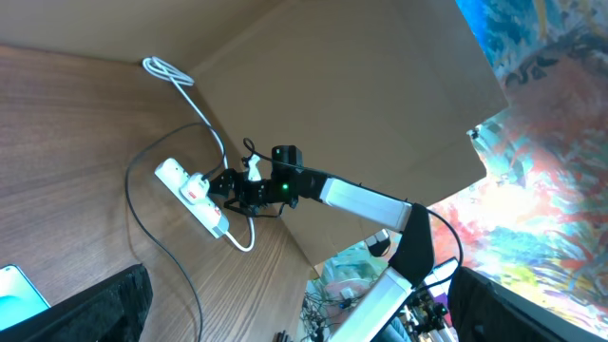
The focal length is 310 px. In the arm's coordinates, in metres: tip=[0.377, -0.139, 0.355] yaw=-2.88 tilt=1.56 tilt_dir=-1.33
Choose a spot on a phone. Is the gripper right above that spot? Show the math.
Phone: at (24, 303)
Spot straight below the gripper: below the picture
Offset right in the picture ~ -0.005 m
Offset up in the picture ~ 0.157 m
Picture right, in the arm's axes = (cos(yaw), sin(yaw)) = (cos(-2.88), sin(-2.88)) = (-0.966, -0.259)
Picture up, in the arm's axes = (-sin(yaw), cos(yaw)) = (0.259, -0.966)
Move = offset right * picture right + offset up * picture up = -0.005 * (-0.966, -0.259) + 0.157 * (0.259, -0.966) = (0.045, -0.150) m
Target = tip + move = (0.377, -0.139) + (0.045, -0.150) = (0.422, -0.289) m
Length of the move = sqrt(0.045**2 + (-0.150)**2) = 0.157 m
Lined up (within 0.02 m)? 0.157 >= 0.02, so no
